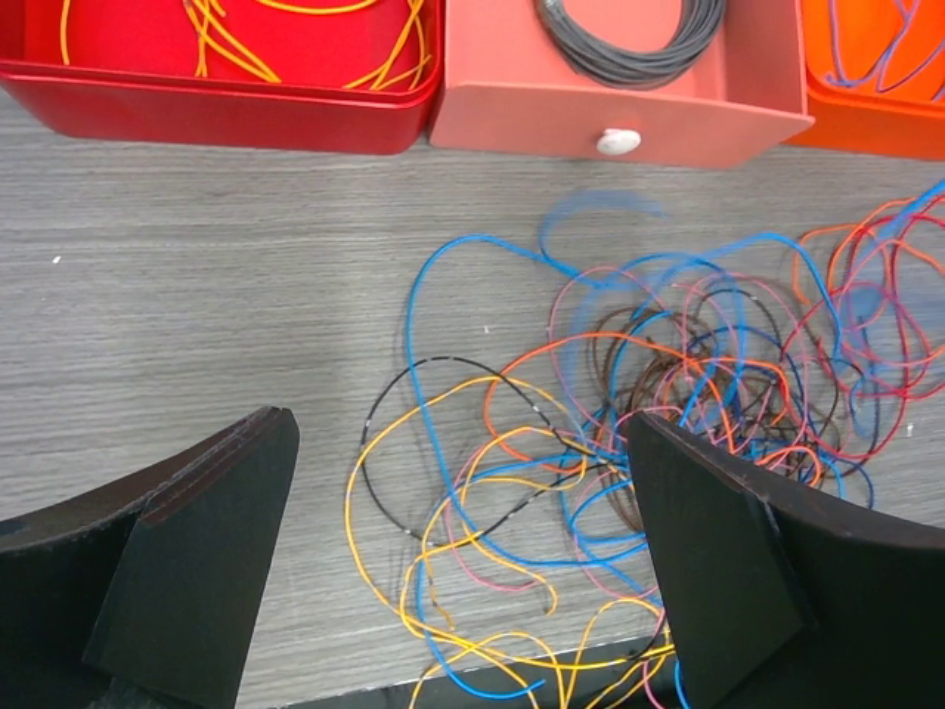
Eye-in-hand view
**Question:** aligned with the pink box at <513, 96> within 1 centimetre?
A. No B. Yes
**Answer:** A

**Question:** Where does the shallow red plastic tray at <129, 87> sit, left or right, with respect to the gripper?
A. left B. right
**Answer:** A

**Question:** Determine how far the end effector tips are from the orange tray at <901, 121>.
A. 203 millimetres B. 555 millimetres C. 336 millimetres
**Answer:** C

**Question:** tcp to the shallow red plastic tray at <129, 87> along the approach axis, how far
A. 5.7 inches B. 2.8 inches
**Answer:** A

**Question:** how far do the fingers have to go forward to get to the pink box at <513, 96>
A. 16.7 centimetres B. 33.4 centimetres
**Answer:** A

